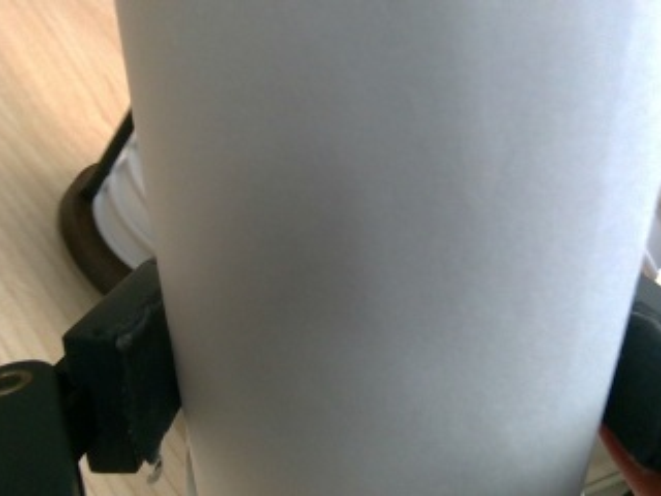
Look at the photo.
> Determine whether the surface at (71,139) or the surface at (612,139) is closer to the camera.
surface at (612,139)
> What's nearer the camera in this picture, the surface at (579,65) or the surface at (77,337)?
surface at (579,65)
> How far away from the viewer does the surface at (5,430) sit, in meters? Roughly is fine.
0.05
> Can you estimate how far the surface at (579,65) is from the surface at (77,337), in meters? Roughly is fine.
0.07
